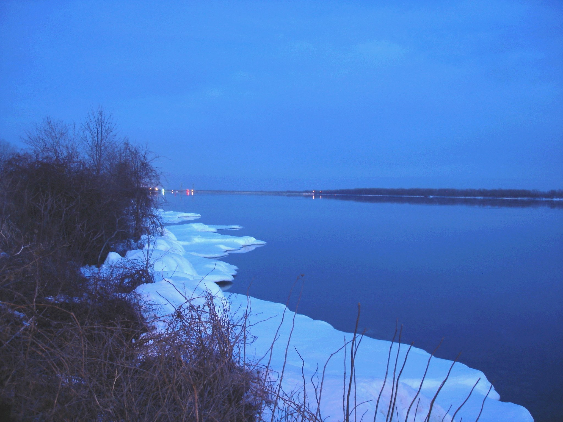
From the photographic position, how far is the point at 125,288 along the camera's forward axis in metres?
6.33

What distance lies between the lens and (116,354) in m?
3.71

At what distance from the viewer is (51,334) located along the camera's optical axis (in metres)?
3.59

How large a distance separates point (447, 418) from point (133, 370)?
14.0 ft

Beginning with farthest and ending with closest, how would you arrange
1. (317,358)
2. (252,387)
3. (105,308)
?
(317,358) → (105,308) → (252,387)

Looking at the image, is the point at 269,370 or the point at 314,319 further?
the point at 314,319

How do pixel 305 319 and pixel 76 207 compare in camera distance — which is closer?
pixel 305 319

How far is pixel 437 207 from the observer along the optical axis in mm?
65438

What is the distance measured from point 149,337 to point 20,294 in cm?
129

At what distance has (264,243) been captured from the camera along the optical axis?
77.6ft

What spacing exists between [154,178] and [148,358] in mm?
13649

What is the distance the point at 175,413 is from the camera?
2914 mm

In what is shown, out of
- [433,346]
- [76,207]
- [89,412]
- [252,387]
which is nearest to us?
[89,412]

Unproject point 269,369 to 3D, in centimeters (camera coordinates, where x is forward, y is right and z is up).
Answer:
(482, -16, -204)

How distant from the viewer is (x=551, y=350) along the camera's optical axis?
334 inches

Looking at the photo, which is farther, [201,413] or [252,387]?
[252,387]

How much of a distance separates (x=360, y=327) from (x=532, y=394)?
365cm

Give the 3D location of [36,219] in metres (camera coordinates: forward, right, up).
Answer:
(10.77, -7.04, -0.25)

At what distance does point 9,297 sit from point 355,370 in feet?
17.2

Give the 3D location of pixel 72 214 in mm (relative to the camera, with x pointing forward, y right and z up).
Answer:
(11836, -6618, -126)

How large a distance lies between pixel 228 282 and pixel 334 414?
32.0 feet

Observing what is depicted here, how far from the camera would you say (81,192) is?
1246 centimetres

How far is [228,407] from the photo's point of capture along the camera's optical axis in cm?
347
